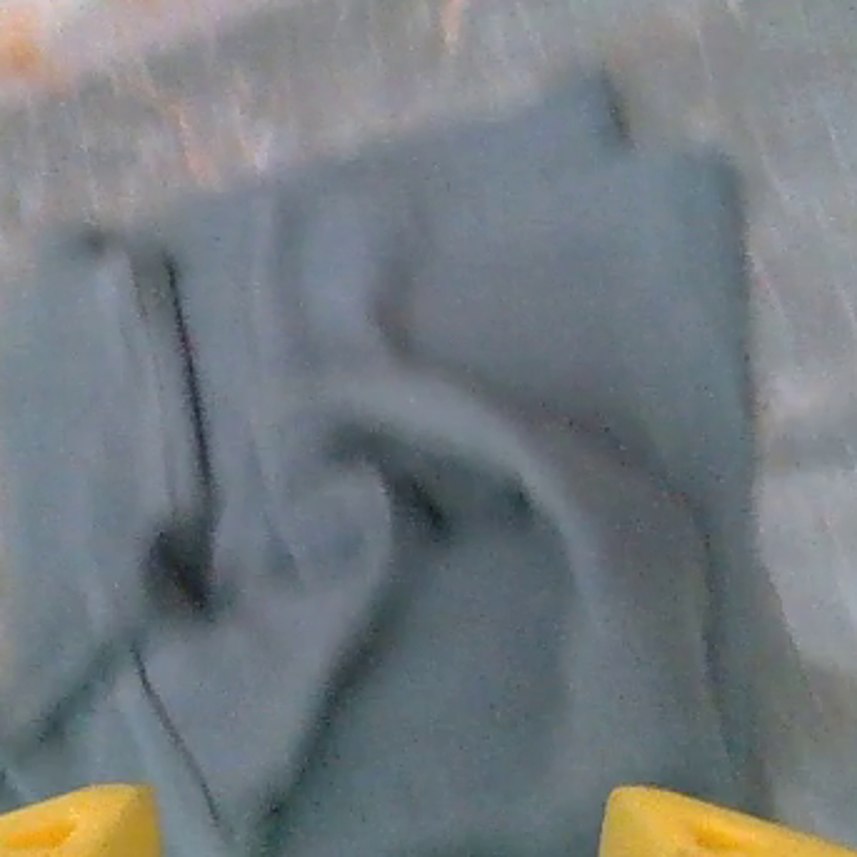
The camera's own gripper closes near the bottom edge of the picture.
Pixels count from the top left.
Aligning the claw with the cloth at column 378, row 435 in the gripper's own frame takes 1 mm left and 42 mm down.
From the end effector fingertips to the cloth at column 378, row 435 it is 189 mm.
